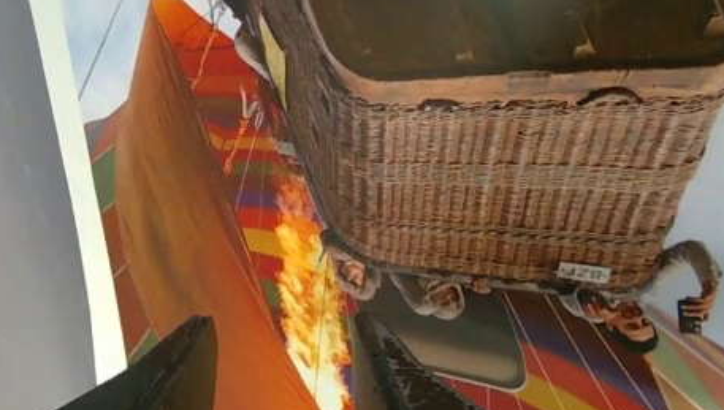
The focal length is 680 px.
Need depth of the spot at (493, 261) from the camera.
~14.3 centimetres.

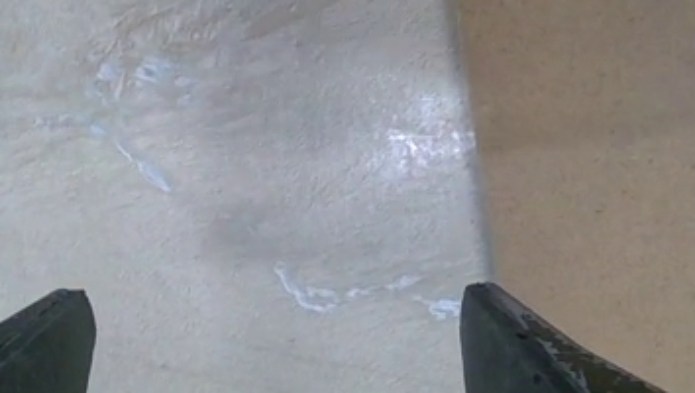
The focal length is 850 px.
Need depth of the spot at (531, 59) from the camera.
~17.1 centimetres.

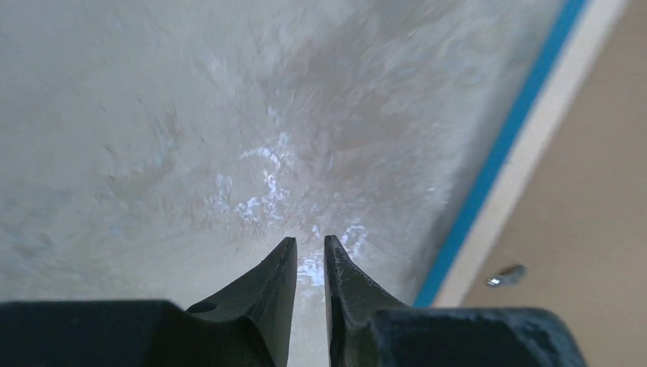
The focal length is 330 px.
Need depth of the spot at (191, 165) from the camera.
~18.4 centimetres.

